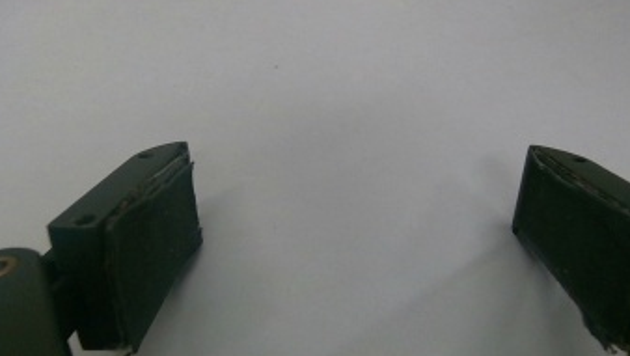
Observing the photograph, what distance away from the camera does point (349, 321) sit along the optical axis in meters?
0.089

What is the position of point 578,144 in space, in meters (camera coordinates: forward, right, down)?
(0.117, 0.078, -0.010)

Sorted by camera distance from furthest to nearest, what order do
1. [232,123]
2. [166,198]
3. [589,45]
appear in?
[589,45]
[232,123]
[166,198]

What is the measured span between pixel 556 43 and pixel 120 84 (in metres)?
0.151

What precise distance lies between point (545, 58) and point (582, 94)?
1.8 centimetres

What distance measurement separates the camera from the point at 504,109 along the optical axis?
12.4cm

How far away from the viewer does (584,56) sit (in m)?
0.138

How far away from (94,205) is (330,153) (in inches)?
2.59

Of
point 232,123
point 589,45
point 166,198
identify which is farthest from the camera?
point 589,45

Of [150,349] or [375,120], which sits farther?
[375,120]

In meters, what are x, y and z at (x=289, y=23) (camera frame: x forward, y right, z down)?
(0.148, -0.009, -0.057)

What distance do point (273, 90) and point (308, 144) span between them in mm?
25

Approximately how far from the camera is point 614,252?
0.193 ft

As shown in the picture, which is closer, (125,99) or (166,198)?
(166,198)

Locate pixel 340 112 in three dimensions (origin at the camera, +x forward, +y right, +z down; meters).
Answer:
(0.123, 0.008, -0.020)

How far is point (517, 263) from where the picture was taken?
9.7 cm

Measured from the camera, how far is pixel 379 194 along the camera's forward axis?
107mm

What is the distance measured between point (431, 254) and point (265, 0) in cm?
11.5

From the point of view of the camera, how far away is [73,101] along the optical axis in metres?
0.126

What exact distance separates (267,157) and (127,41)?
0.072m

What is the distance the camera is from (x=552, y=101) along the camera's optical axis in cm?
12.6

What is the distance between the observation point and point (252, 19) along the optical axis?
0.490 feet

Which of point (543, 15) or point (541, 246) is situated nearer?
point (541, 246)
